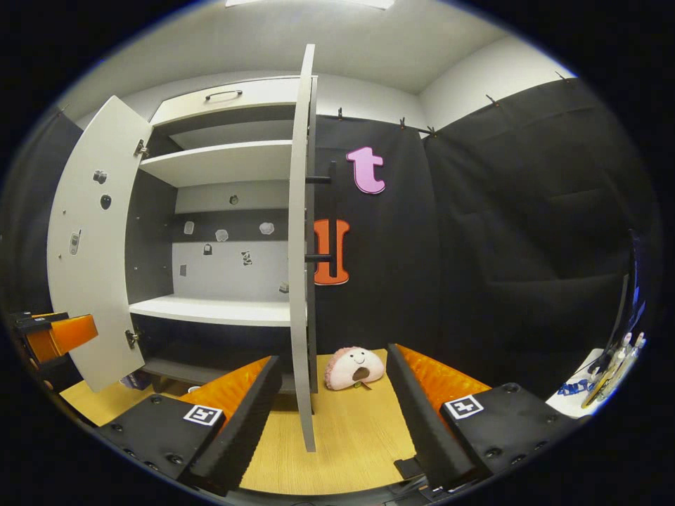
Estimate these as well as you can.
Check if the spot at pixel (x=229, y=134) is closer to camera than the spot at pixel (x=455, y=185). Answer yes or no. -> yes
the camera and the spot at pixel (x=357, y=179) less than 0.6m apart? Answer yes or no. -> no
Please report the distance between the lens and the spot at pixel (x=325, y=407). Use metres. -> 0.550
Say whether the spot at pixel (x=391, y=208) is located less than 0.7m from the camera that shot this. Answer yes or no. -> no
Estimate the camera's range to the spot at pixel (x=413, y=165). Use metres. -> 1.135
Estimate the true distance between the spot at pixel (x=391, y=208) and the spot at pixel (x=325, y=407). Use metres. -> 1.014
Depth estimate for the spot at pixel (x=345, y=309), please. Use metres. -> 1.014
